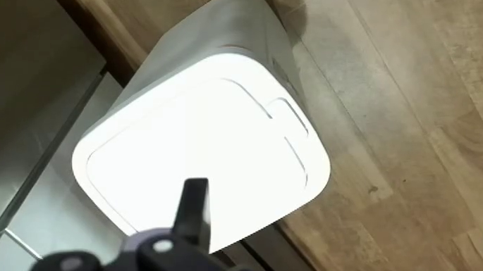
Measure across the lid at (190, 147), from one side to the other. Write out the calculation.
True size ≈ 30.6 cm
Opposite edges: (152, 86), (246, 236)
Size in the image = √((246 − 152)² + (236 − 86)²) = 177 px
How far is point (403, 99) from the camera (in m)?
1.415
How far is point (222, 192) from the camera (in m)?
0.862
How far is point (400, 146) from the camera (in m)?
1.492
